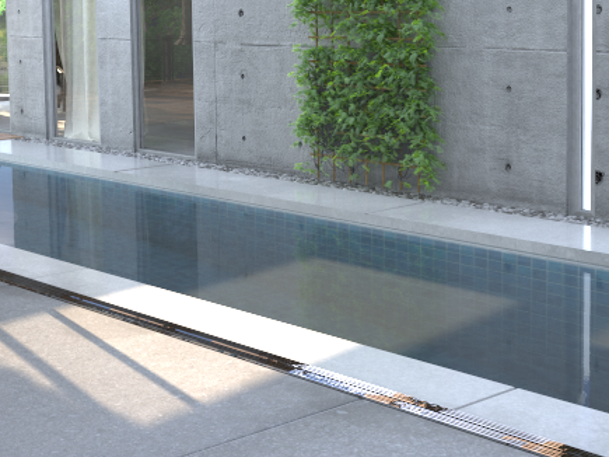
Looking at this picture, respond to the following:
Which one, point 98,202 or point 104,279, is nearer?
point 104,279

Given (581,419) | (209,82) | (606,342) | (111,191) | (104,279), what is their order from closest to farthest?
(581,419) < (606,342) < (104,279) < (111,191) < (209,82)

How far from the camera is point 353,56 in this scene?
35.3 ft

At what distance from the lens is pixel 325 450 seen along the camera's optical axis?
4.93 metres

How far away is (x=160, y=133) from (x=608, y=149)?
5605 mm

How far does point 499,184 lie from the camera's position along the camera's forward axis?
33.3 ft

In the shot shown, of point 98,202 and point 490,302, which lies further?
point 98,202

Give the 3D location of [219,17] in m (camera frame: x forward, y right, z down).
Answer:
(12.37, -0.86, -2.12)

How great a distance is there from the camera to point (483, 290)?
7.71m

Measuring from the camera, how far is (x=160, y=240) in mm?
9289

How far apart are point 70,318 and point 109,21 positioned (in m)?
7.50

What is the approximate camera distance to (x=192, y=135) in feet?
42.8

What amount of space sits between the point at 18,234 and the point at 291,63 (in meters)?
3.41

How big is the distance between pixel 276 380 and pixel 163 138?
7952 millimetres

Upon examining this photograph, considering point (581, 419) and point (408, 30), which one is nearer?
point (581, 419)

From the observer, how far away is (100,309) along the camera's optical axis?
7012 millimetres

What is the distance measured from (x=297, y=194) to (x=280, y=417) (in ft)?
18.5

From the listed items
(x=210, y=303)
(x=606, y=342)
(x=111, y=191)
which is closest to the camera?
(x=606, y=342)

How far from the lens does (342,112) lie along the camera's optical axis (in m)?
10.9

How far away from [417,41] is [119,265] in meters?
3.33

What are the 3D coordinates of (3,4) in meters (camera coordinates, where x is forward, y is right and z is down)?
(15.51, -3.85, -2.85)

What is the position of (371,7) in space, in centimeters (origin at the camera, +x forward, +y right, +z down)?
(1055, 57, -188)

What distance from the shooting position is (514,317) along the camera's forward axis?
7.10 m
